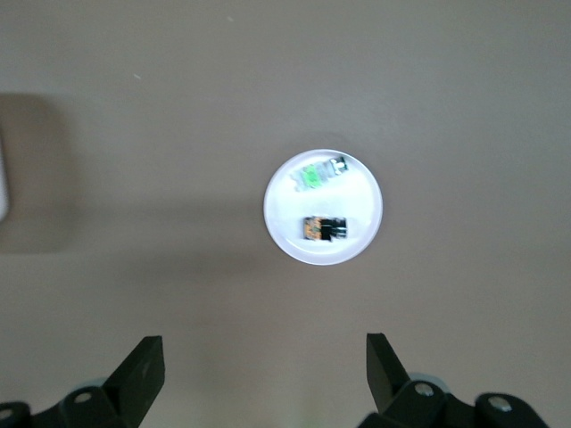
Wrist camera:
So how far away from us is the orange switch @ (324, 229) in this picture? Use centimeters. 54
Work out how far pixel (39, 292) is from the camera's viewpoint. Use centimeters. 59
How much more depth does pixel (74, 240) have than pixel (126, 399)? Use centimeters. 46
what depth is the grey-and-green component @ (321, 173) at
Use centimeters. 52
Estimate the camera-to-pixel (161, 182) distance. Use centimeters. 56
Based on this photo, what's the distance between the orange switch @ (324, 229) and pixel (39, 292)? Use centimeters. 50
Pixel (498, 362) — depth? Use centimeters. 61
